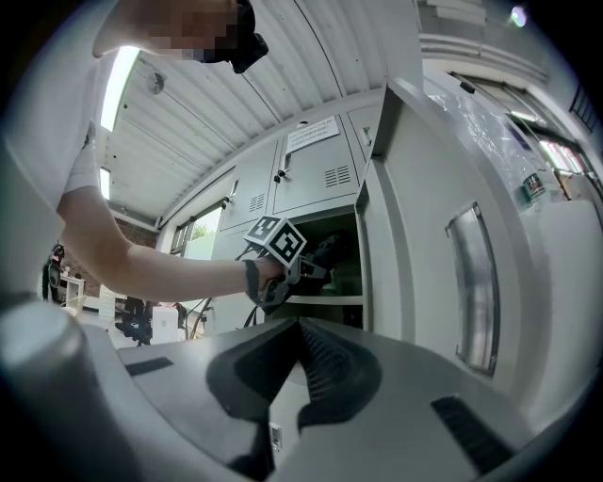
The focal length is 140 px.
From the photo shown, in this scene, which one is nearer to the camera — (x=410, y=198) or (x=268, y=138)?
(x=410, y=198)

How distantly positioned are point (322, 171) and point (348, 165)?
75 millimetres

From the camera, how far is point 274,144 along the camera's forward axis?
1.862 feet

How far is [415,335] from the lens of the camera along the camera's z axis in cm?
10.2

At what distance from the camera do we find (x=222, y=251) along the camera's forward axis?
0.494m

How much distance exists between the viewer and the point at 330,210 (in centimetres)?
34.7

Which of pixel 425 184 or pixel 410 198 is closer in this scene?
pixel 425 184

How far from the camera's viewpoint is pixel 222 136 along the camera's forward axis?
4.383ft

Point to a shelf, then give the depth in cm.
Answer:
(321, 298), 35.0 cm

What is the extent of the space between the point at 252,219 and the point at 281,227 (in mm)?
276

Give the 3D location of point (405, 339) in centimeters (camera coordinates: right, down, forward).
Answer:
(10.2, 9.5, 10.5)

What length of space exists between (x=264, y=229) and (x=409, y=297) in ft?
0.736

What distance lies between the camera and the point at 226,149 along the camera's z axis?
1.514 meters

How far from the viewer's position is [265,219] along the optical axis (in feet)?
0.838

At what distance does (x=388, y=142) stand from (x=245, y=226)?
455mm

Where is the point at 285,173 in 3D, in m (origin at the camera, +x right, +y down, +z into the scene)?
(-0.055, -0.239, 0.459)

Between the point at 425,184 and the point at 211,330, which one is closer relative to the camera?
the point at 425,184

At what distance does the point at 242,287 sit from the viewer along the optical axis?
23.6cm
